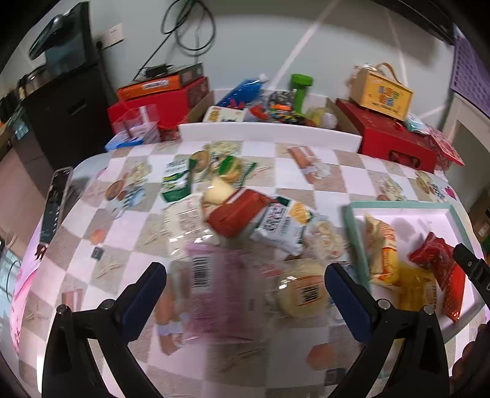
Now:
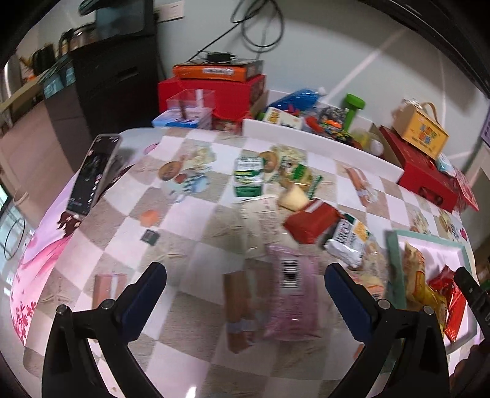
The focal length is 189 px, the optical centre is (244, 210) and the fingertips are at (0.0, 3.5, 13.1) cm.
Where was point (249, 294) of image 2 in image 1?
[175, 296]
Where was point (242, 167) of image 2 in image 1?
[169, 172]
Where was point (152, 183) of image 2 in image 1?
[100, 205]
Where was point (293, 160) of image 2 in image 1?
[224, 154]
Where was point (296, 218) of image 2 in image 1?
[216, 212]
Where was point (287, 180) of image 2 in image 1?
[214, 175]
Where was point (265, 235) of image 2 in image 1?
[186, 235]
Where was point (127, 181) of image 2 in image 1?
[80, 207]
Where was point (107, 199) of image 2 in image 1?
[64, 227]
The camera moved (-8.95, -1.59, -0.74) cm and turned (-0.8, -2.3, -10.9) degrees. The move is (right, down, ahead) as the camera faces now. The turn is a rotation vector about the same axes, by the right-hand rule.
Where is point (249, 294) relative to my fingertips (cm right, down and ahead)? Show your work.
Same point in image 1: (175, 296)
Lens distortion: too large to triangulate
Depth by eye ≈ 19.2 cm
Right of the camera ≈ 0.6 cm
Down from the camera ≈ 9.2 cm
From the fingertips = (right, down, depth) − fingertips = (0.6, 9.2, 19.2) − (0.0, 3.5, 13.1) = (0.6, 5.7, 6.1) cm
Between the fingers? no
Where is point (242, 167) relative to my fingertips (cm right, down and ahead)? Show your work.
Same point in image 1: (169, 172)
Lens distortion: too large to triangulate
Depth by eye ≈ 28.4 cm
Right of the camera ≈ -0.3 cm
Down from the camera ≈ -6.7 cm
From the fingertips = (right, down, depth) − fingertips = (-0.3, -6.7, 28.4) − (0.0, 3.5, 13.1) = (-0.3, -10.2, 15.3) cm
Between the fingers? no
